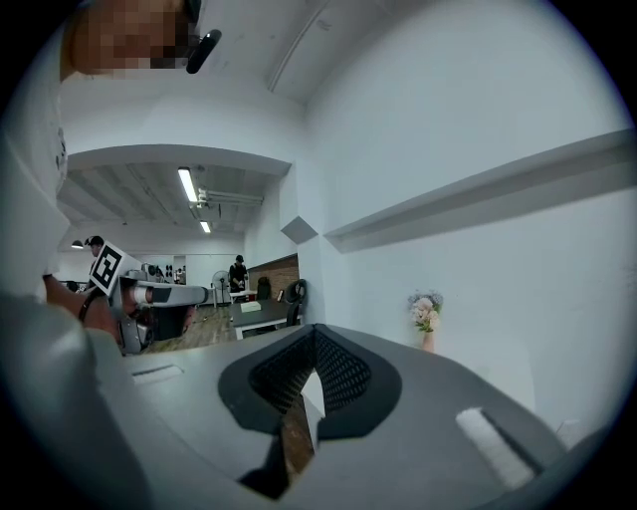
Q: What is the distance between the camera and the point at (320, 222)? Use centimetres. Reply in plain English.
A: Estimated at 114 centimetres.
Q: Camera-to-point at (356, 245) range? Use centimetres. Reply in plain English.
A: About 106 centimetres.
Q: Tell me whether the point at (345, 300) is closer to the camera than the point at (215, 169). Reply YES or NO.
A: YES
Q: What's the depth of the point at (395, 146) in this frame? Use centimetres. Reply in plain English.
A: About 59 centimetres from the camera.
